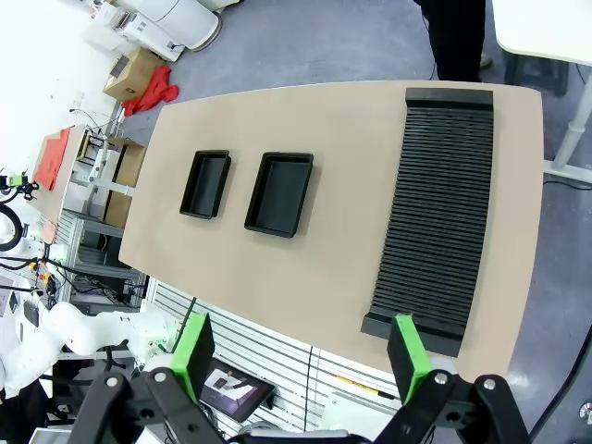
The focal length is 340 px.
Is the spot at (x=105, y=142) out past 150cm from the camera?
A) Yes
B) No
A
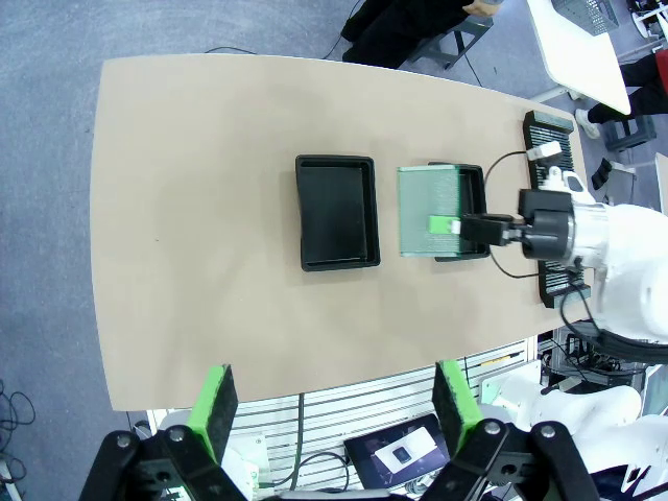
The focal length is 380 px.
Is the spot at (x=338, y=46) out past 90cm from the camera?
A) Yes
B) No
A
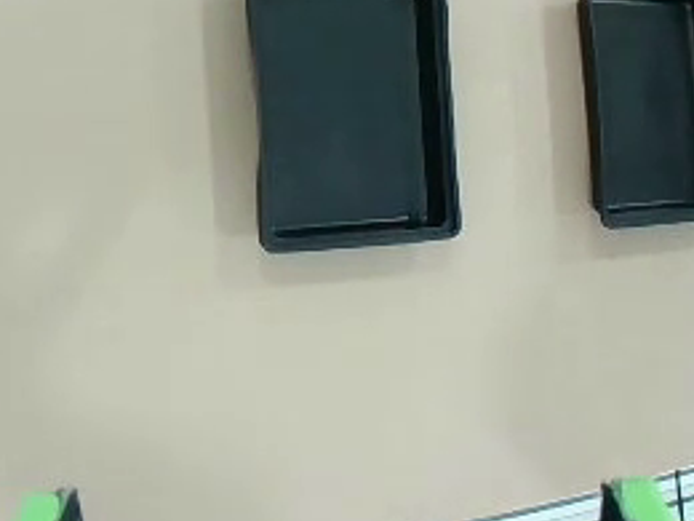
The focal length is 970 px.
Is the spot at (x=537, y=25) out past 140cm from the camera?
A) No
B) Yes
A
